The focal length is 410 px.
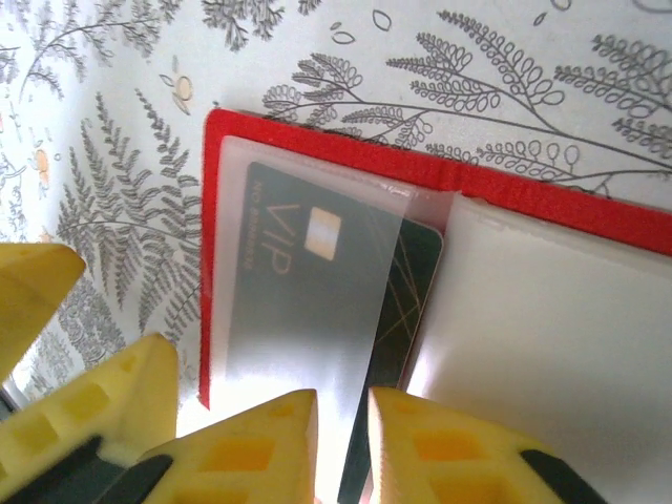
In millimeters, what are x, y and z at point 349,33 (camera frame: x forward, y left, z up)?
(92, -2, 50)

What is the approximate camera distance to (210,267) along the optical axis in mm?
132

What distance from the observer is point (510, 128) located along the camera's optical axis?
77 mm

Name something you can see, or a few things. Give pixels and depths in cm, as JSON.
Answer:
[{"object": "dark credit card marked VIP", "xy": [315, 273], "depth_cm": 10.3}]

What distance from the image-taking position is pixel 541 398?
0.257 feet

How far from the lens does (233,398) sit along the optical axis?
13.9cm

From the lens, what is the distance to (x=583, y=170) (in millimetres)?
71

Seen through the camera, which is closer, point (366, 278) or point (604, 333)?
point (604, 333)

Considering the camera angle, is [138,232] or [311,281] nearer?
[311,281]

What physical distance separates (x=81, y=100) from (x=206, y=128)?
0.089 metres

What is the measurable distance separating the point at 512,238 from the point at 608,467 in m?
0.045

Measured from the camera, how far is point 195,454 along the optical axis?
64 mm

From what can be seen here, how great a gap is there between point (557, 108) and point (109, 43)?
15.4 cm

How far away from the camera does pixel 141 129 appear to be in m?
0.148

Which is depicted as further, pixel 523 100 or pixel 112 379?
pixel 112 379

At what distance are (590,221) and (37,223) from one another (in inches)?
10.34

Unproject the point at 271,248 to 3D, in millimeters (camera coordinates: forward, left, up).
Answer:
(111, 18, 1)

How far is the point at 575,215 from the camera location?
71mm
